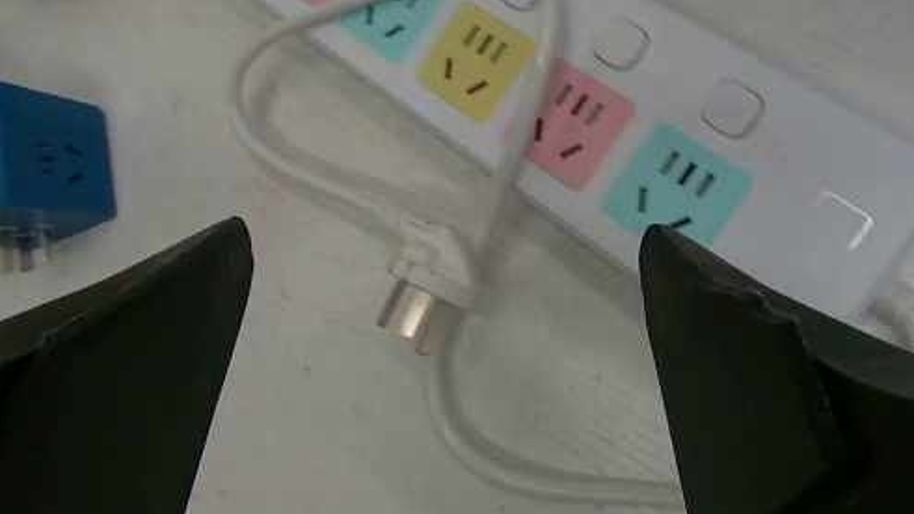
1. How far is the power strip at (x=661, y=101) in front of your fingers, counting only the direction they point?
About 7.8cm
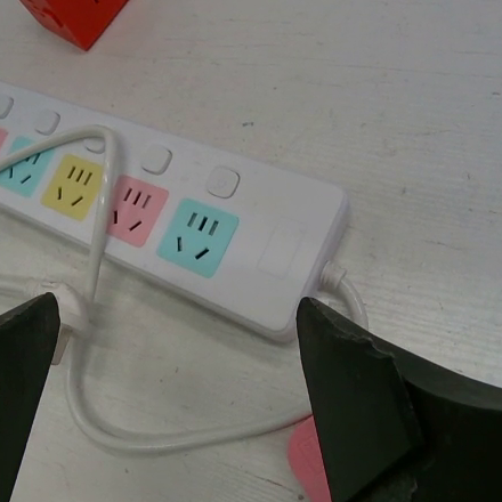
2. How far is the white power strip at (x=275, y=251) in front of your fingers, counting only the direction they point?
About 5.4cm
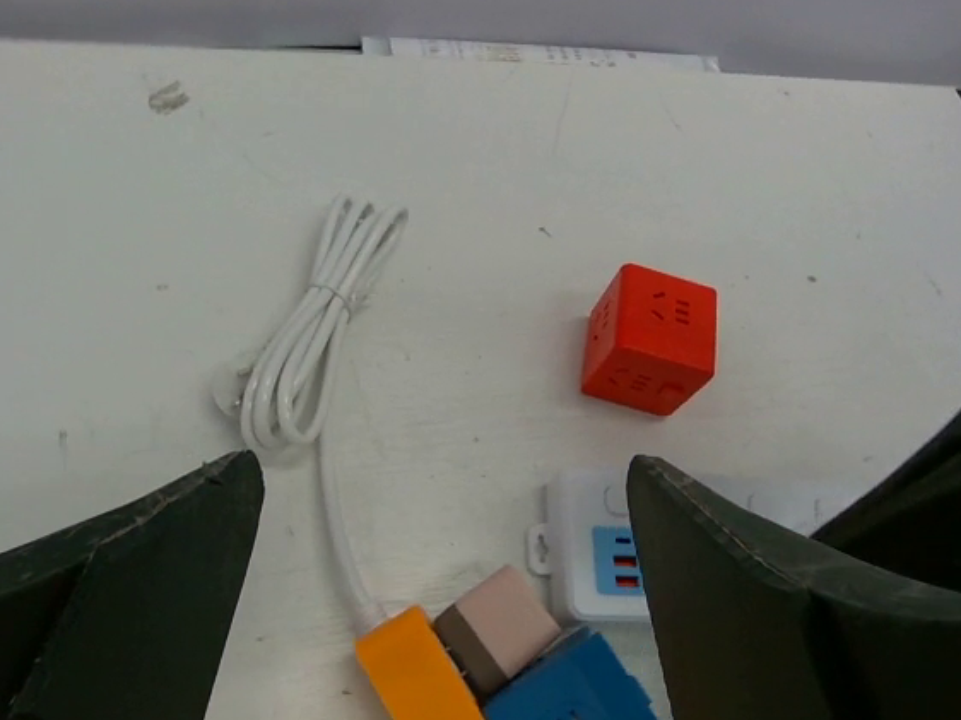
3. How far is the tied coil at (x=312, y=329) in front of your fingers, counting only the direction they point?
About 16.9cm
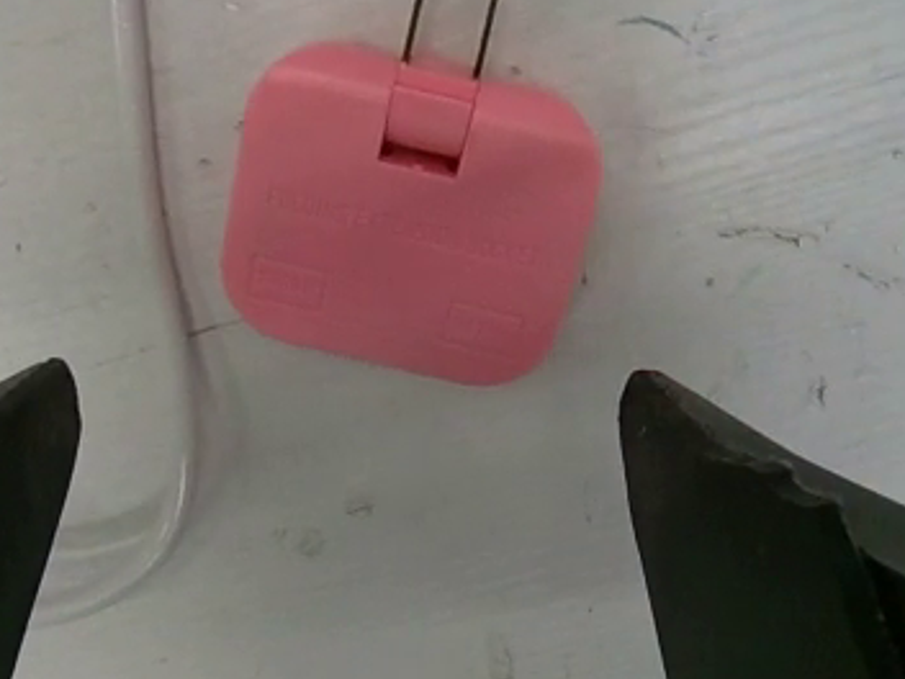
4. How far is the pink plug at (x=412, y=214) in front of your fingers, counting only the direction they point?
About 4.4cm
